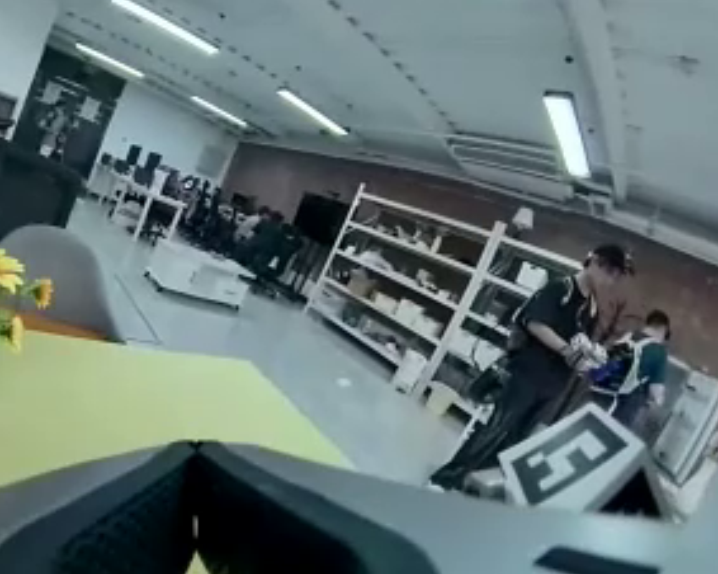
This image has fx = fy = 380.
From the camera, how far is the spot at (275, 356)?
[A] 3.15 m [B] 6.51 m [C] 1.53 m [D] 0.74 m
[A] 3.15 m
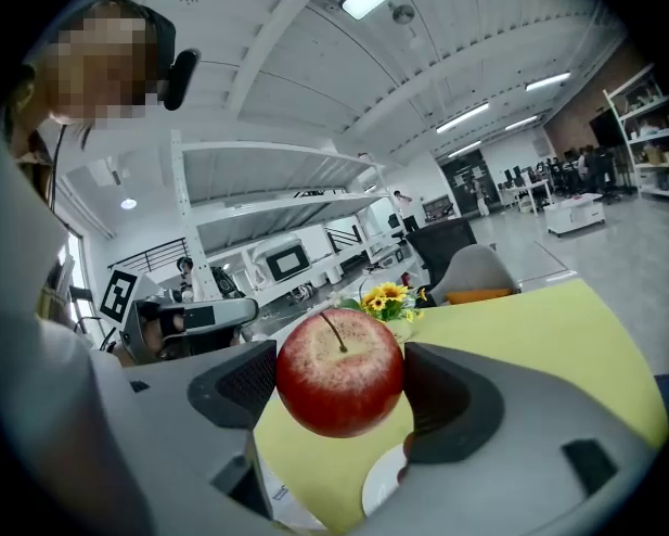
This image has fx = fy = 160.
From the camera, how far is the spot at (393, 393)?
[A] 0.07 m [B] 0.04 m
[A] 0.07 m
